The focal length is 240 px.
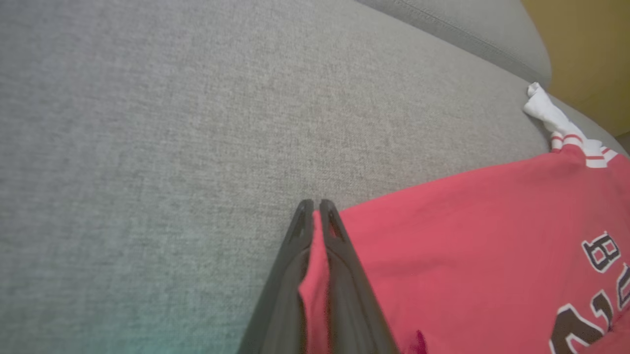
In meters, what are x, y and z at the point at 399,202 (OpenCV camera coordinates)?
(0.041, 0.007, 0.117)

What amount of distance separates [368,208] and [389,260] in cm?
2.4

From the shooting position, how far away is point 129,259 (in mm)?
74

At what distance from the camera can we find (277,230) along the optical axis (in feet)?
0.307

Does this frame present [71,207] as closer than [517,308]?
Yes

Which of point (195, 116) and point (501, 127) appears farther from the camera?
point (501, 127)

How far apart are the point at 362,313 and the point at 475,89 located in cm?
23.0

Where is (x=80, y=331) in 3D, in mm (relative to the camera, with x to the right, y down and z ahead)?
(-65, 40, 63)

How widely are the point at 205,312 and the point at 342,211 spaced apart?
0.205 ft

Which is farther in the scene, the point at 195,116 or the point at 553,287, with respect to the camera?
the point at 553,287

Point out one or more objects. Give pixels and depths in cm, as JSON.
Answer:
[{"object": "grey sofa seat", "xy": [147, 122], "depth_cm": 9.1}, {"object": "garment", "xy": [468, 236], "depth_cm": 12.7}]

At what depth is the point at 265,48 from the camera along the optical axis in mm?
130

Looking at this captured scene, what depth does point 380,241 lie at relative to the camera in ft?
0.347

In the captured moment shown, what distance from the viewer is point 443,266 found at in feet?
0.372

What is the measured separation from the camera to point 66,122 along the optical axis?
3.19 inches

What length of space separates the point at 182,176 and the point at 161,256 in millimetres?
29

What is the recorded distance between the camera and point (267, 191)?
98 mm

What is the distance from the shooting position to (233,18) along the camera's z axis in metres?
0.132
